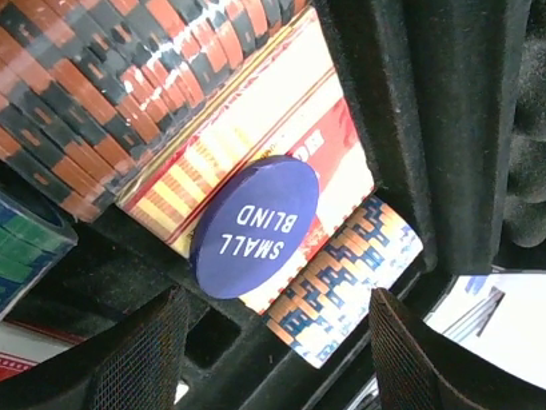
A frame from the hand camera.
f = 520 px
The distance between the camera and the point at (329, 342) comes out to 0.204 m.
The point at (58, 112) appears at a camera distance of 0.077 m.
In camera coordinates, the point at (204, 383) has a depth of 0.229 m.
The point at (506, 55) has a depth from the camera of 0.125 m.
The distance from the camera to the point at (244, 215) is 0.146 m.
